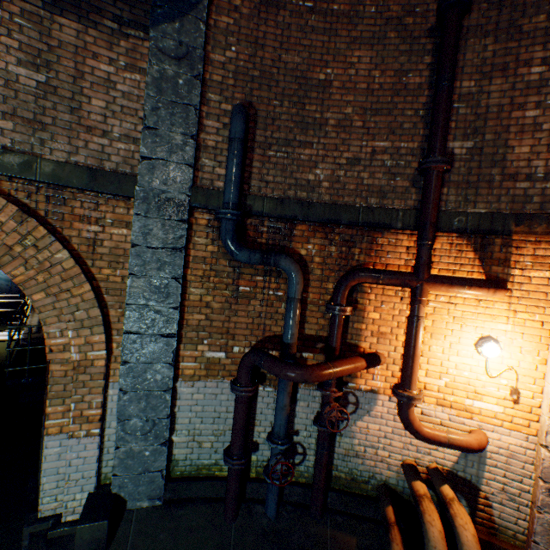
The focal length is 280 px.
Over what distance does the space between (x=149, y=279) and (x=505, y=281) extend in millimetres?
4704

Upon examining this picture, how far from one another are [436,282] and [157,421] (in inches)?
163

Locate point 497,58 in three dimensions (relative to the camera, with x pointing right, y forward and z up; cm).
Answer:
(296, 366, 289)

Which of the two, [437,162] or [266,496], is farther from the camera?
[266,496]

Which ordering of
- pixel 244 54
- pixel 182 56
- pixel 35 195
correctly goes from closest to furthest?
pixel 35 195
pixel 182 56
pixel 244 54

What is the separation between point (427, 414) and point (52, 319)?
17.0 ft

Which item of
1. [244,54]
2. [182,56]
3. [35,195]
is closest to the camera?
[35,195]

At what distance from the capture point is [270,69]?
4.00 m

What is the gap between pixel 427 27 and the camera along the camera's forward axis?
12.7ft

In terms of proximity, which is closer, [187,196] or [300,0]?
[187,196]

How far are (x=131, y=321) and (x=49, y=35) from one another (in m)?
3.55

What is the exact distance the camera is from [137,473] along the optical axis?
374 cm

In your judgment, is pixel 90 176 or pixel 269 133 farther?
pixel 269 133

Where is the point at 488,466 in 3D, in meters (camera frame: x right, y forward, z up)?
(2.85, 3.67, -2.55)

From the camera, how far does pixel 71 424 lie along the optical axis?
3.53 metres

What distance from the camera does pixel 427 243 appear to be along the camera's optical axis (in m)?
3.52

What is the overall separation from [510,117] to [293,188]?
2966mm

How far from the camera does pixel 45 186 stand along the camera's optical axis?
11.0 feet

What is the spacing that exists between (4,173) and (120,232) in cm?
127

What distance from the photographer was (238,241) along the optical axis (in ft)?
12.1

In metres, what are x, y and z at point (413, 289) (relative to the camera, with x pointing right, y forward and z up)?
(1.81, 3.59, -0.19)

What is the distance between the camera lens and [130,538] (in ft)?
11.5

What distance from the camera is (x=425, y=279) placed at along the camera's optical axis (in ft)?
11.6
